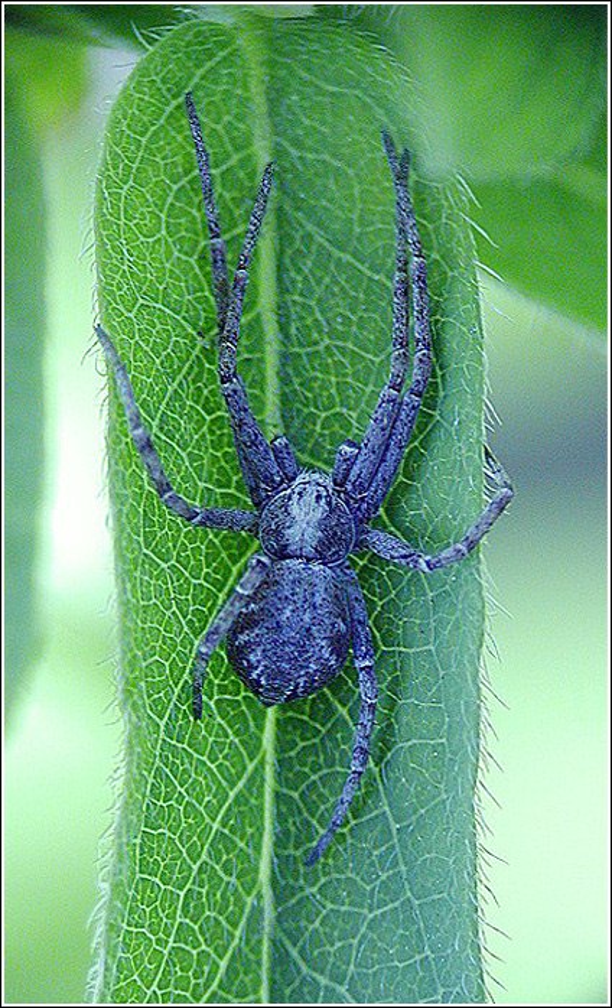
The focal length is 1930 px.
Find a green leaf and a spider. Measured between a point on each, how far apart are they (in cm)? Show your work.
Green leaf: at (172, 579), depth ≈ 4.4 cm
Spider: at (311, 504), depth ≈ 5.3 cm
Gap across the image ≈ 0.4 cm
Depth gap = 5.3 − 4.4 = 0.9 cm
Straight-line distance = √(gap across the image² + depth gap²) = √(0.4² + 0.9²) = 1.0 cm
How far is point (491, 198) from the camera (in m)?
0.048
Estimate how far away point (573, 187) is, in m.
0.048
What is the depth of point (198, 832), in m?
0.043
